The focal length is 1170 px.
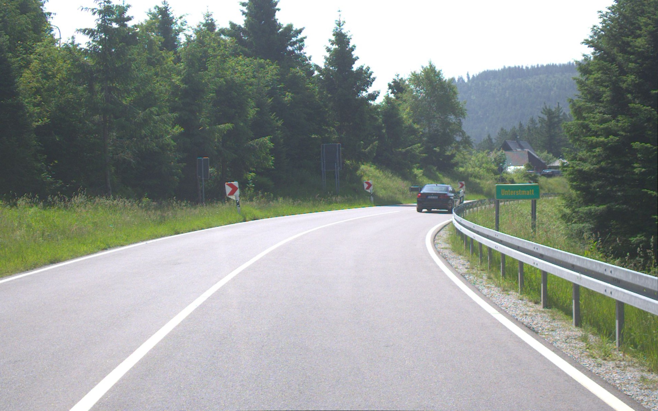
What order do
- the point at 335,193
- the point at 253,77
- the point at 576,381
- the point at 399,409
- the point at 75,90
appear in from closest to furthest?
the point at 399,409, the point at 576,381, the point at 75,90, the point at 253,77, the point at 335,193

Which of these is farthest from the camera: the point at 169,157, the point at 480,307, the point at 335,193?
the point at 335,193

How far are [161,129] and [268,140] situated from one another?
17024mm

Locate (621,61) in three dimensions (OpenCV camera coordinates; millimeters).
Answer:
(9948, -4684, 39706)

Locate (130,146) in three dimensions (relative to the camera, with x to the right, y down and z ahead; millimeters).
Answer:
(-8891, -2489, 53085)

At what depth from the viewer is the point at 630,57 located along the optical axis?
38.1 metres

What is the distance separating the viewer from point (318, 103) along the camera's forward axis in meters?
78.1

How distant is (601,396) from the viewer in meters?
8.51

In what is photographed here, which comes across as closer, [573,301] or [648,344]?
[648,344]

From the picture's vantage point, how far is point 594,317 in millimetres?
12744

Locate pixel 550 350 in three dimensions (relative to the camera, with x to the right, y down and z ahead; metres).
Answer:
(2.14, 1.42, 11.24)

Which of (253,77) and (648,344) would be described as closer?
(648,344)

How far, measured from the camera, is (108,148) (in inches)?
1789

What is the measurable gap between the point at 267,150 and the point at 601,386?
53.4 metres

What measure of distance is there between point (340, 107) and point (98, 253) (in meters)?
56.3

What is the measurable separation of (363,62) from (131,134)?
28.4 meters

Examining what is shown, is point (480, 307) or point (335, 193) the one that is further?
point (335, 193)

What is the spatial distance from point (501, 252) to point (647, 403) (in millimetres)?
12477

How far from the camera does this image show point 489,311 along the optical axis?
46.0 ft

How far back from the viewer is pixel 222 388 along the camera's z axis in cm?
862

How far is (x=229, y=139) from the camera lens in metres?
62.0

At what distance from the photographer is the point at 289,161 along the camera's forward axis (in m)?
69.2

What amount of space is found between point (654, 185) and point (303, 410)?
31084 mm
